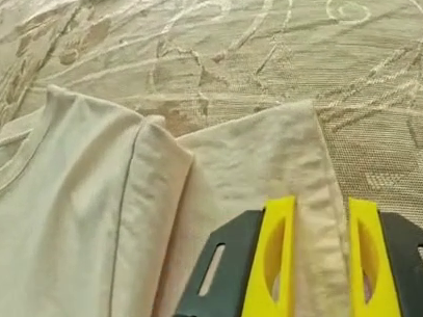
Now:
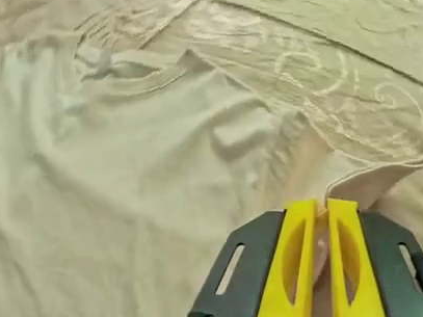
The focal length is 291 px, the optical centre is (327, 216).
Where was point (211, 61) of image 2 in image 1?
[80, 86]
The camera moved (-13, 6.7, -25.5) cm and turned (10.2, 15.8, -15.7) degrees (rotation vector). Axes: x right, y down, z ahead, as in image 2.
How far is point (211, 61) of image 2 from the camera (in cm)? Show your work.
Same point in image 1: (80, 86)
Lens distortion: too large to triangulate
Depth ≈ 48.0 cm
